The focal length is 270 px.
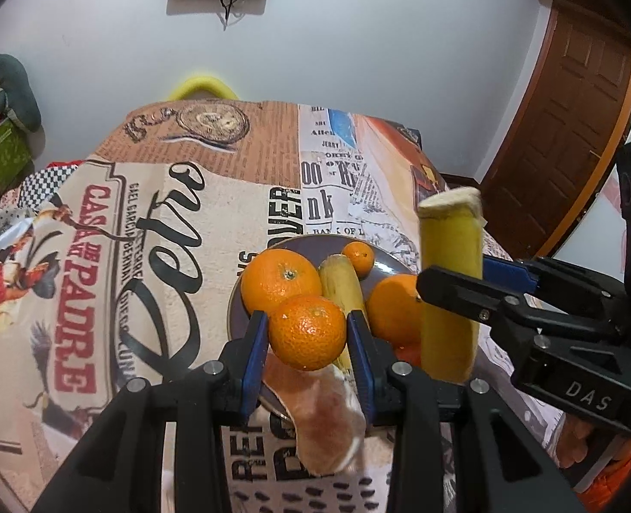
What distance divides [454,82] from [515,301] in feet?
5.703

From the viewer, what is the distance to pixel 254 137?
0.398 meters

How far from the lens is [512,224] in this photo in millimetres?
1608

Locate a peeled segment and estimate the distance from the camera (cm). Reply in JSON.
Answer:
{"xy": [321, 417], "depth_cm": 14.1}

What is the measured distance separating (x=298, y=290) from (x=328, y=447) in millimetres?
109

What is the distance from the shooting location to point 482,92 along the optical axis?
1289 mm

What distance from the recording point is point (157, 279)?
199 millimetres

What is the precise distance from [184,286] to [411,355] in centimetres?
18.9

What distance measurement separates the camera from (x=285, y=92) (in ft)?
3.486

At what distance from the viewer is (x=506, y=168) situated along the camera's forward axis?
1588mm

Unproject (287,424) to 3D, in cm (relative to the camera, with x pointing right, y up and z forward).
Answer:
(-1.9, -12.1, 16.2)

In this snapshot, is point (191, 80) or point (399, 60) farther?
point (399, 60)

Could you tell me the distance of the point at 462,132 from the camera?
153.0 cm

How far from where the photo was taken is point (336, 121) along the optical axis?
476mm

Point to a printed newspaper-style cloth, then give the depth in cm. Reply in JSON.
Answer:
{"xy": [158, 240], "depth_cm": 22.0}

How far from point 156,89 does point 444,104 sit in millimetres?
1606

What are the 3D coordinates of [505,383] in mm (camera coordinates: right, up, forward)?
(207, -139, 208)

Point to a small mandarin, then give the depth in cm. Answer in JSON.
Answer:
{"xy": [359, 254], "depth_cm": 24.8}

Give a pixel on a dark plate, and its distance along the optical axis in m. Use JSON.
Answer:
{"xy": [383, 262], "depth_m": 0.269}

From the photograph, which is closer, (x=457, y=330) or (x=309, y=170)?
(x=457, y=330)

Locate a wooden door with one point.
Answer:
(575,114)

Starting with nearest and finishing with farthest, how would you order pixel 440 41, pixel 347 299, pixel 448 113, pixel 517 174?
1. pixel 347 299
2. pixel 440 41
3. pixel 448 113
4. pixel 517 174
